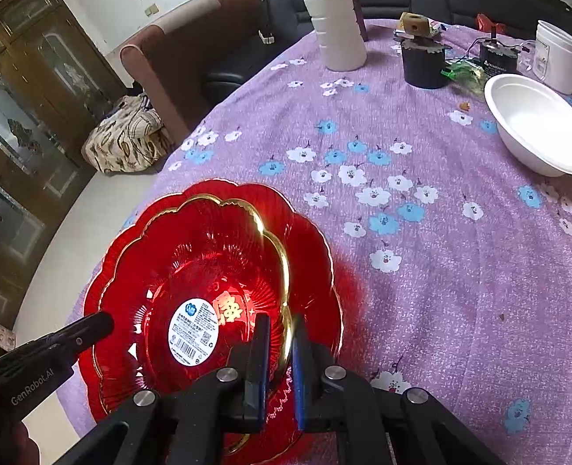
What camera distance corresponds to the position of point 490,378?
11.4cm

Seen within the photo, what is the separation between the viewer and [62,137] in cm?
205.0

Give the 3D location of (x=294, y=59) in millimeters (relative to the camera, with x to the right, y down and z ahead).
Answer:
(18, -305, 405)

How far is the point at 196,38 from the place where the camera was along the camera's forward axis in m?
1.057

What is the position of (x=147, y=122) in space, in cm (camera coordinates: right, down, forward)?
(-74.9, -61.5, 125.9)

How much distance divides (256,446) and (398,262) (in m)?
0.144

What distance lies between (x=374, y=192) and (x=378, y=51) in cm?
32.6

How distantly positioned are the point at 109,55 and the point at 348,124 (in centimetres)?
343.8

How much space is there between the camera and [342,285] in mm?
175

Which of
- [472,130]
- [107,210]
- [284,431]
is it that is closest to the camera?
[284,431]

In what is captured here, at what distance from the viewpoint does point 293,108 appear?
30.9 centimetres

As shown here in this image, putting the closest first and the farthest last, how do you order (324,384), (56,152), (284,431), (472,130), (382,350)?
(324,384), (284,431), (382,350), (472,130), (56,152)

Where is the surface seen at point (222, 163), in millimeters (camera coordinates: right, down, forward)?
(-68, -75, 280)

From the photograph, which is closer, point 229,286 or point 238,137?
point 229,286

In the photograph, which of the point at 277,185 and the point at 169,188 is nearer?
the point at 277,185

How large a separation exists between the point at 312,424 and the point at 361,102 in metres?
0.316

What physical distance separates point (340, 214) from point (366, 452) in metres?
0.181

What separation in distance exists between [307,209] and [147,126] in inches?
56.09

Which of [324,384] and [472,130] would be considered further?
[472,130]

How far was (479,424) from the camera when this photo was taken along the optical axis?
10.0 cm

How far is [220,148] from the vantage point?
29.9 cm

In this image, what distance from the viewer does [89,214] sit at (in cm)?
196.8

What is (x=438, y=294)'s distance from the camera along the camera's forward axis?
0.155m
